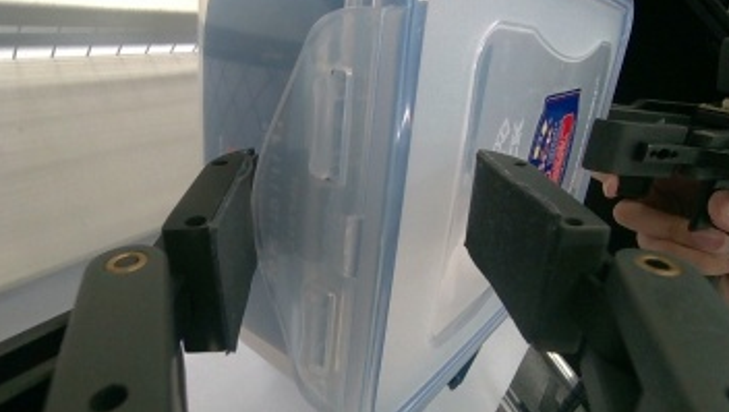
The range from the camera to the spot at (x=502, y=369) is 19.4 inches.
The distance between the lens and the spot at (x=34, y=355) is 2.6 inches.
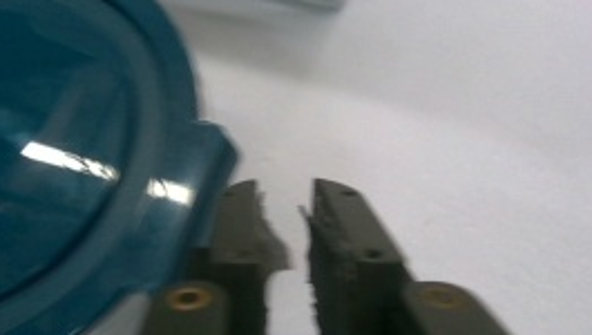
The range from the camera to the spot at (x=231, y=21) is 9.5 inches.
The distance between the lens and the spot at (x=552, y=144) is 8.3 inches.
